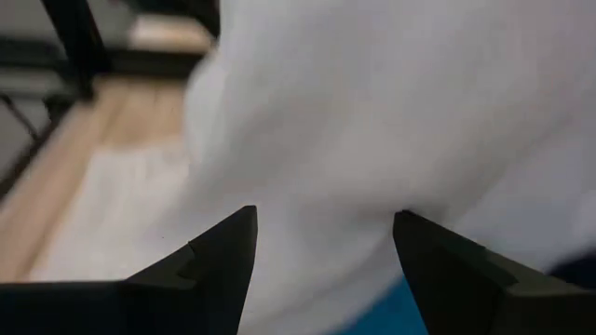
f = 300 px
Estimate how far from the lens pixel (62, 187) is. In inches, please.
11.3 inches
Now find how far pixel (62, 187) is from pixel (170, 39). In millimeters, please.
295 millimeters
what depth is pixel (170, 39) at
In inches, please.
18.8 inches
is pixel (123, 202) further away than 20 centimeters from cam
yes
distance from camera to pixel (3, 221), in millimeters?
259 millimeters
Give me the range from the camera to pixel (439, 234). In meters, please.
0.083 meters
